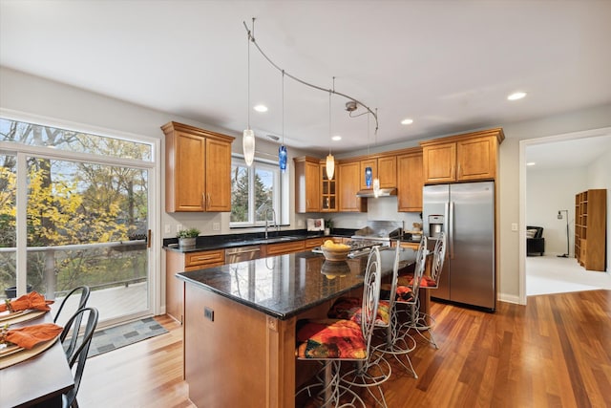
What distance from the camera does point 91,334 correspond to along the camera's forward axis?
44.9 inches

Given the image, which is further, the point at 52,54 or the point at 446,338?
the point at 446,338

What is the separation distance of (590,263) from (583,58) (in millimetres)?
6290

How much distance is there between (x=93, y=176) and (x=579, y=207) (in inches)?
420

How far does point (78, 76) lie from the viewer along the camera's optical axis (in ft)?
8.54

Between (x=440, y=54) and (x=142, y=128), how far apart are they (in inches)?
133

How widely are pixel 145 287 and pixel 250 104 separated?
2.72 m

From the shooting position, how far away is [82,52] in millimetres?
2201

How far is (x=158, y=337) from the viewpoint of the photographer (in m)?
2.88

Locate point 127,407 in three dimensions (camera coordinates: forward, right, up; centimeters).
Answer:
(186, -124, -142)

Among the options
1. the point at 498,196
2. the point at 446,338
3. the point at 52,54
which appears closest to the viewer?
the point at 52,54

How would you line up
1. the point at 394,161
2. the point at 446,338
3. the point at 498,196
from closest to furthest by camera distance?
the point at 446,338 → the point at 498,196 → the point at 394,161

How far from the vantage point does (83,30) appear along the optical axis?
1938 millimetres

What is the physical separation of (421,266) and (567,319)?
2.63 m

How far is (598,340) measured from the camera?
280cm

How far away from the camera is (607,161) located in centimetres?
557

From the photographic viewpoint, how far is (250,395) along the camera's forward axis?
145 cm

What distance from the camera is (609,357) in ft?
8.13

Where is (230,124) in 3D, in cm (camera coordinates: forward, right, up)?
(404, -114, 120)

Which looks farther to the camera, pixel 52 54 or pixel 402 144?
pixel 402 144

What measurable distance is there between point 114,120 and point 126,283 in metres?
1.99

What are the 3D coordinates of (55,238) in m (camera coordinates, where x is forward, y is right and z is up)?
(2.86, -2.68, -0.37)
